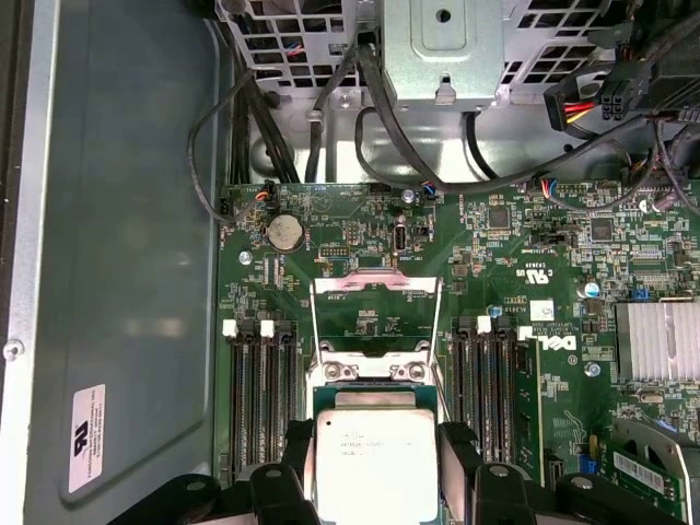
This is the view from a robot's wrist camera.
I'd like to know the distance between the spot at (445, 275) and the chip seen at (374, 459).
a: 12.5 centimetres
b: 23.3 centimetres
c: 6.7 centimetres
a

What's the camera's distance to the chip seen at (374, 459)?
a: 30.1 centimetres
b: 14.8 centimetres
b

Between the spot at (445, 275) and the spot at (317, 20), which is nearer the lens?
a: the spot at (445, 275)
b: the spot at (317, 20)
b

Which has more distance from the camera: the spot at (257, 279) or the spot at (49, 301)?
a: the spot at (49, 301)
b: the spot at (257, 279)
b

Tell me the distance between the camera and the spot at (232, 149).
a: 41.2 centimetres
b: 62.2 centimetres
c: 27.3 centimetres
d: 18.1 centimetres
c

